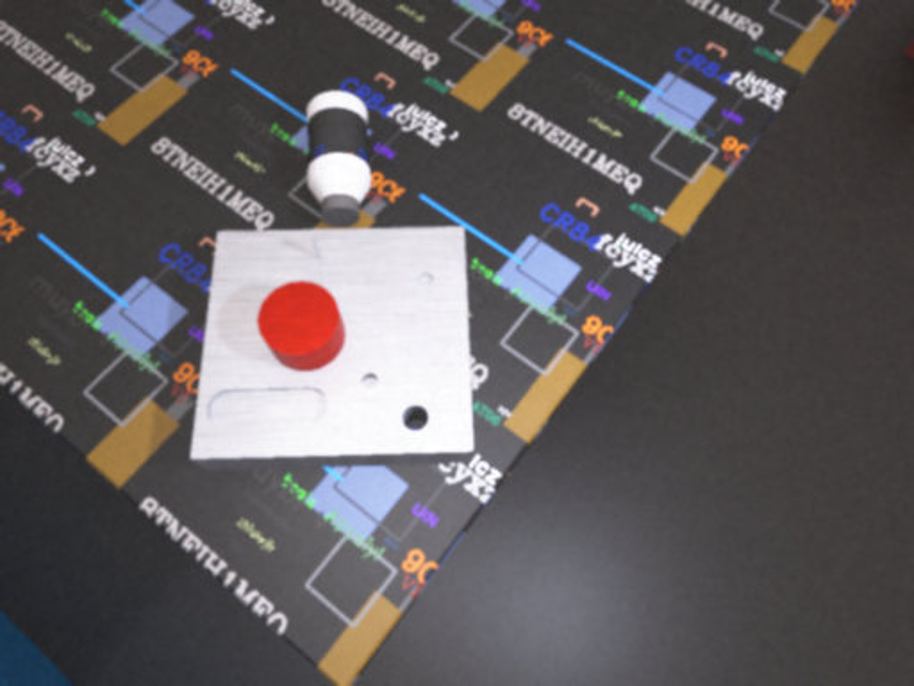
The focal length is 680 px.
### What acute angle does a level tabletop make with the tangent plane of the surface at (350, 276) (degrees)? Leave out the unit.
0

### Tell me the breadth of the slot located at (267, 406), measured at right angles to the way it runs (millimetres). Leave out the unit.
27

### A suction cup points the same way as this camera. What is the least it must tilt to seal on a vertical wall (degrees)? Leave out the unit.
67

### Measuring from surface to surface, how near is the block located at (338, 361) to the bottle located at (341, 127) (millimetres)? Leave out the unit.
17

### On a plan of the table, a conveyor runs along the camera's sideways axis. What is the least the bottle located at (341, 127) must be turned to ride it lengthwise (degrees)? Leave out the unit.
85

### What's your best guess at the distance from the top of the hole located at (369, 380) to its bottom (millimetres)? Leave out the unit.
11

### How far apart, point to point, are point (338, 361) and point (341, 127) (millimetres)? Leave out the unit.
194

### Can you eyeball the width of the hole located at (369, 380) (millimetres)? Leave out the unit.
12

